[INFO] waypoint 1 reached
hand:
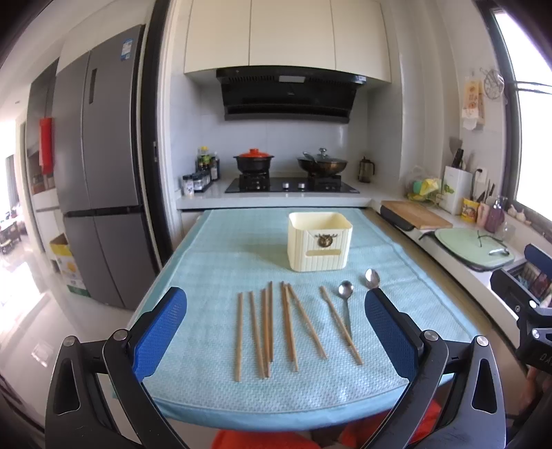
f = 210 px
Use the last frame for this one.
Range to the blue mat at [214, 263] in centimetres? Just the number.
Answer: 59.8
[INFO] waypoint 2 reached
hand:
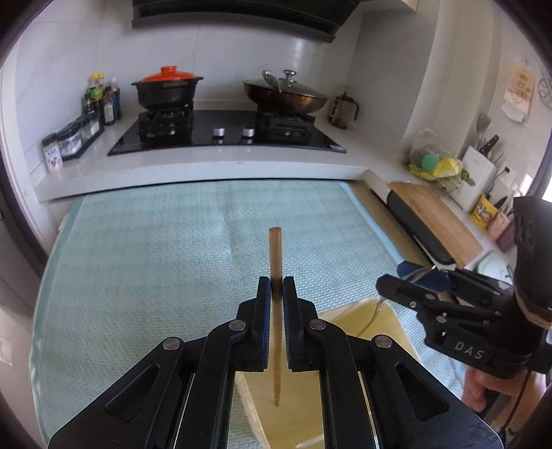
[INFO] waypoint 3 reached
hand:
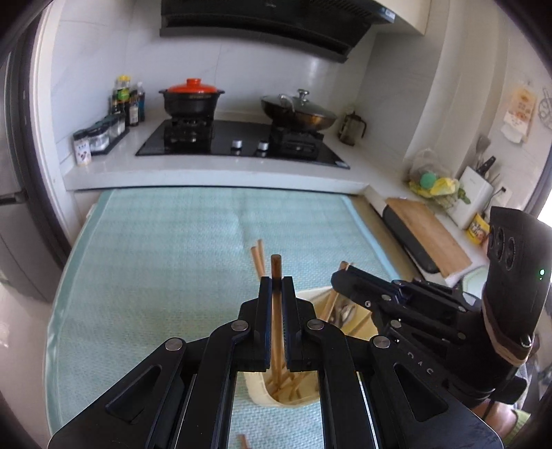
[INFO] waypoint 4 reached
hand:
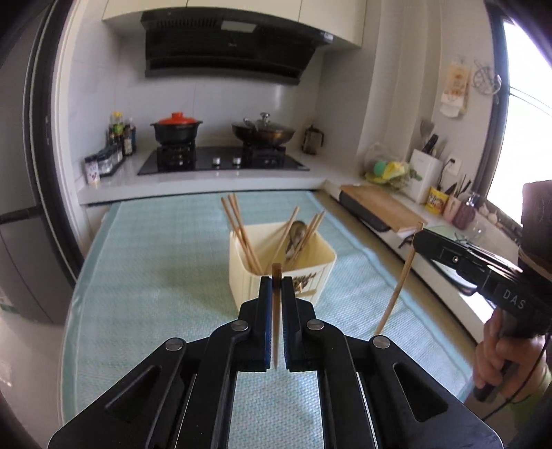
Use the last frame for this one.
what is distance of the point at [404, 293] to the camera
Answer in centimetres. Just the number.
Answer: 45.1
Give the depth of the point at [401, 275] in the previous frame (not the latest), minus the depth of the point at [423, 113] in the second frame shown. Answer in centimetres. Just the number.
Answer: -13.2
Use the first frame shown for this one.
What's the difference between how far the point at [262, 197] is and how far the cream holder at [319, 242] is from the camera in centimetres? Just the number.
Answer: 50.9
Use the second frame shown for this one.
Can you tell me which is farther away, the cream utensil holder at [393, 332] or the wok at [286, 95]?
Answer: wok
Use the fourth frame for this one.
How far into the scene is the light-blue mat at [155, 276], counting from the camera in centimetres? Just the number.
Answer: 39.7
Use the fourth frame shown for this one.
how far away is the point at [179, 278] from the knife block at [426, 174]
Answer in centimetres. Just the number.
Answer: 105.8
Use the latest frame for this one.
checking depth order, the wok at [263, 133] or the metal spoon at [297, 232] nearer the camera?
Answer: metal spoon
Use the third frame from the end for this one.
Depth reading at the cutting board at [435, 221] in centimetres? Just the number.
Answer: 43.1
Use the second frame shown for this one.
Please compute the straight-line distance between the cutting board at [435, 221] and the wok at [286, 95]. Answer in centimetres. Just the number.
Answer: 55.0
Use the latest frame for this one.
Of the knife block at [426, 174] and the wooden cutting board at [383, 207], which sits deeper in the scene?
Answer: knife block
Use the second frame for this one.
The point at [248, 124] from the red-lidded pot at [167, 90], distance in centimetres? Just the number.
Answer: 31.8
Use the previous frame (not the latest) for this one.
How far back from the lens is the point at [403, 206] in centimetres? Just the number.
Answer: 58.7
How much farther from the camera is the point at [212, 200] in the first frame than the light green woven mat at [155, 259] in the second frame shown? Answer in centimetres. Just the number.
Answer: 69.5
